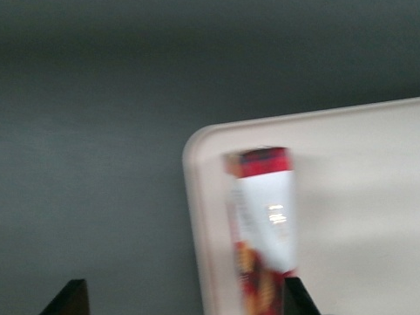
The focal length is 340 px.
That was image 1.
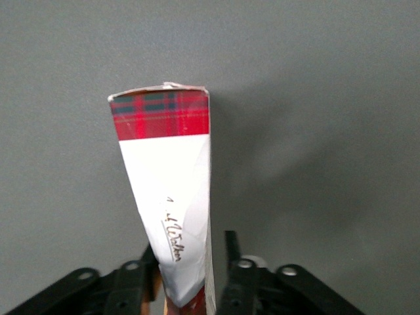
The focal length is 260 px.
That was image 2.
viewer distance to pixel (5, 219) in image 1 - 346 mm
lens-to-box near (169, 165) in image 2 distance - 101 mm
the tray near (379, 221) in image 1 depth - 349 mm
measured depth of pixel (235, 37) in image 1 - 353 mm
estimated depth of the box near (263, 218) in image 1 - 244 mm
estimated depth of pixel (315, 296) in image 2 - 91 mm
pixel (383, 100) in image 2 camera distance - 193 mm
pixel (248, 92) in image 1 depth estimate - 352 mm
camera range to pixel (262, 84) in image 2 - 191 mm
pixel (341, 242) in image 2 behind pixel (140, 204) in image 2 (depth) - 113 mm
